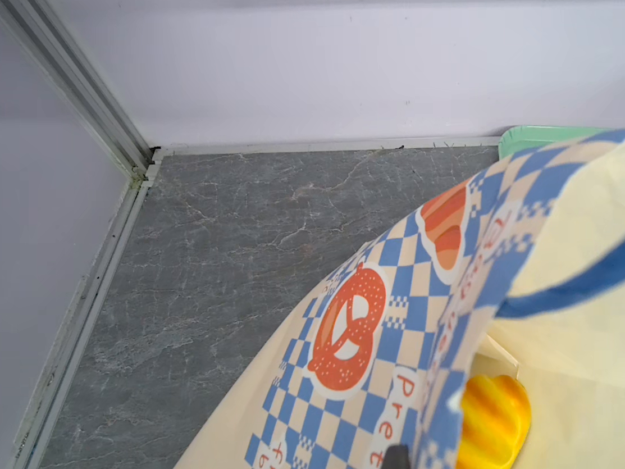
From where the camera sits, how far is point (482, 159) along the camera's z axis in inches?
19.19

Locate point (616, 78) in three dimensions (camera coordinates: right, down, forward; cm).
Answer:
(39.8, -19.5, 42.9)

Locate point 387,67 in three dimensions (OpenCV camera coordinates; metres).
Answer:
(0.099, -0.198, 0.480)

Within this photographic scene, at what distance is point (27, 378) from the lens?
0.485 metres

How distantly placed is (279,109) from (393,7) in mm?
200

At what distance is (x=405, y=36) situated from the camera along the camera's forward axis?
448 millimetres

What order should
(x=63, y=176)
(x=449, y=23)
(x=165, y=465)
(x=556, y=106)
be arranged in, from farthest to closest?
(x=63, y=176) > (x=556, y=106) > (x=449, y=23) > (x=165, y=465)

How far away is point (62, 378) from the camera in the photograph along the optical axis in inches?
18.62

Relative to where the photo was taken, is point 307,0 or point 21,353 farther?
point 21,353

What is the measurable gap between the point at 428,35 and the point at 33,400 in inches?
22.96

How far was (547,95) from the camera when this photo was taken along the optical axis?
1.521ft

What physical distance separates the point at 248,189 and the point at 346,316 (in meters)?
0.420

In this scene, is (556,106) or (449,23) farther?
(556,106)

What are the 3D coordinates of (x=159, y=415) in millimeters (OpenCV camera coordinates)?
(-140, 164, 402)

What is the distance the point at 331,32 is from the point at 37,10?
30.4 cm

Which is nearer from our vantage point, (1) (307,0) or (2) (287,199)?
(1) (307,0)

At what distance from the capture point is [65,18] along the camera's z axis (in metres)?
0.510

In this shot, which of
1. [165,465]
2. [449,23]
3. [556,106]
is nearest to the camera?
[165,465]

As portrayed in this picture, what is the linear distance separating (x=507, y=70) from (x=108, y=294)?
542 millimetres

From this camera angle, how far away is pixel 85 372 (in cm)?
44.7

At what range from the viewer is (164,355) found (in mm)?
436

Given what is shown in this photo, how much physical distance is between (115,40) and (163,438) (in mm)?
418

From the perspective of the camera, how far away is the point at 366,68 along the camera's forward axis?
19.20 inches
